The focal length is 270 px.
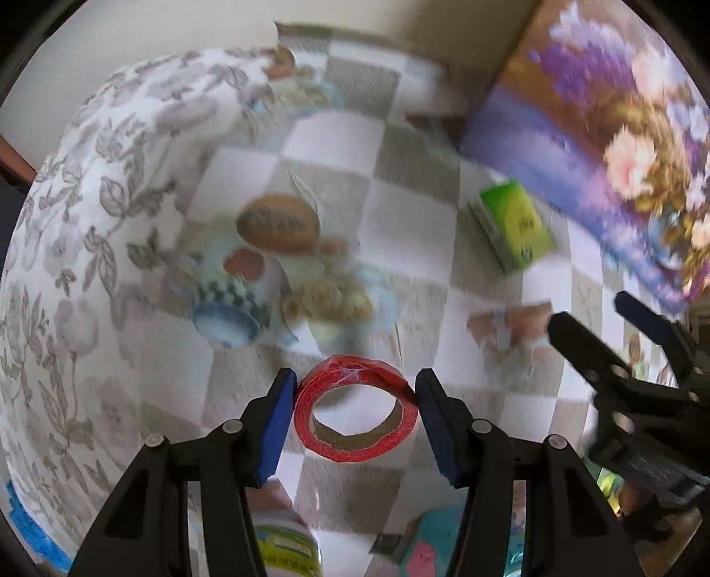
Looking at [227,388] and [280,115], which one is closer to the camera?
[227,388]

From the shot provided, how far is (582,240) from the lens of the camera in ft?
0.664

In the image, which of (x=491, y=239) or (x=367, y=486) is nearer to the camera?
(x=367, y=486)

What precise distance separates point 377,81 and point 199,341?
0.243 metres

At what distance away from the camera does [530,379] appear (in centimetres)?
17.4

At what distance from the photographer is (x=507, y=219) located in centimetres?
16.0

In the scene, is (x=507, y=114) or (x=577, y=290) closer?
(x=507, y=114)

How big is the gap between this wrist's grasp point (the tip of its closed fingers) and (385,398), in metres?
0.039

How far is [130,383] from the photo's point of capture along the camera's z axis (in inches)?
5.15

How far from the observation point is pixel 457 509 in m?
0.150

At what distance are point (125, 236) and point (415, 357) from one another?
22.0 centimetres

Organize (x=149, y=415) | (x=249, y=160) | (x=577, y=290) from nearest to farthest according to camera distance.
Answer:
(x=149, y=415)
(x=249, y=160)
(x=577, y=290)

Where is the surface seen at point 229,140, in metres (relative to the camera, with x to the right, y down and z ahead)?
(-0.093, -0.123, 0.161)

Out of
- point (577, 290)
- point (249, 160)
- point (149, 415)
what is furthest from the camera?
point (577, 290)

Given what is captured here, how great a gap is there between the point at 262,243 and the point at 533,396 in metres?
0.227

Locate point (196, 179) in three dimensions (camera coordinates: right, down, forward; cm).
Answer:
(-11.1, -8.8, 15.4)

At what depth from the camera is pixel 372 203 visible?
6.71 inches

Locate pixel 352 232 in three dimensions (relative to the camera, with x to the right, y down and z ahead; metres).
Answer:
(-0.001, -0.045, 0.165)

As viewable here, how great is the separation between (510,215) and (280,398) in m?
0.180

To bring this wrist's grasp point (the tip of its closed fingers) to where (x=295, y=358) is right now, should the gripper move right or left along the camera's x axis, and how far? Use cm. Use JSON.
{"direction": "left", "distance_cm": 3.3}

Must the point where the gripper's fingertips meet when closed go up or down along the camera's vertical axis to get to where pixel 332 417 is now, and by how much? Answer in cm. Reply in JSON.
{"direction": "down", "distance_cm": 3.1}

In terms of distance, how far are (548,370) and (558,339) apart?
0.343 ft

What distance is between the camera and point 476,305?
0.173 metres

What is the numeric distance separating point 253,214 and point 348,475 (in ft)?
0.573

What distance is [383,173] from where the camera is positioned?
0.175 meters

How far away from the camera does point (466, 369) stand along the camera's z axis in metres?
0.166

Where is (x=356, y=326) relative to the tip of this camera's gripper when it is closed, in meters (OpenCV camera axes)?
(0.002, -0.022, 0.028)
